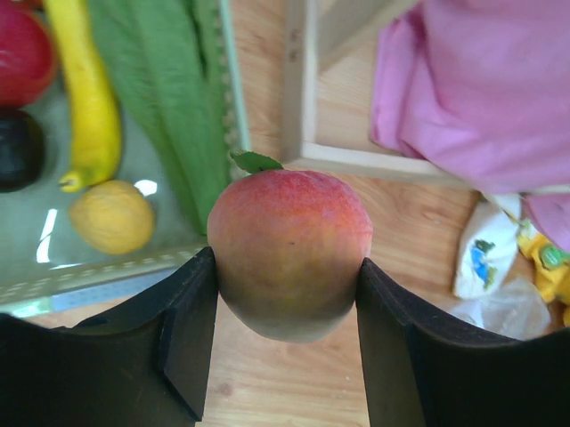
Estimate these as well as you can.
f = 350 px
Operator: Identify whichever of the spot at pixel (502, 149) and the spot at pixel (17, 229) lies farther from the camera.
Robot: The spot at pixel (502, 149)
Operator: Determine the additional camera distance of the spot at pixel (268, 384) over the spot at pixel (253, 164). Round it.
Robot: 8 inches
Operator: Please tell me the depth of the spot at pixel (320, 319) as seen from the camera. Round it.
Robot: 5 inches
Operator: Tell me the distance from the camera to the spot at pixel (304, 14). Round it.
Robot: 13 inches
Operator: Say how far the spot at pixel (502, 149) is from the spot at pixel (304, 14). Round it.
Robot: 9 inches
Operator: I'd like the distance from the camera to the spot at pixel (21, 79). Round it.
Robot: 9 inches
